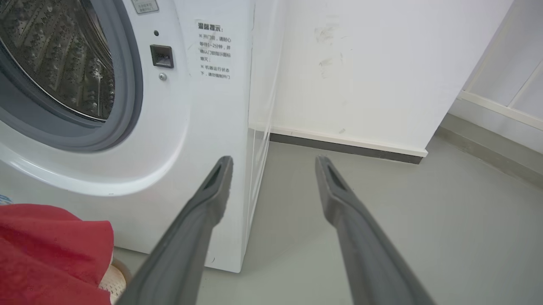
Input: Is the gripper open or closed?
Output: The gripper is open.
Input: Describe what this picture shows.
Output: A gripper's two grey fingers reach over a grey floor beside a white front-loading washing machine, with red fabric at the lower left.
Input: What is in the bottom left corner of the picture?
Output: Red fabric
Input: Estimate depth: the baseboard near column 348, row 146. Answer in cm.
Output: Approx. 92.3 centimetres.
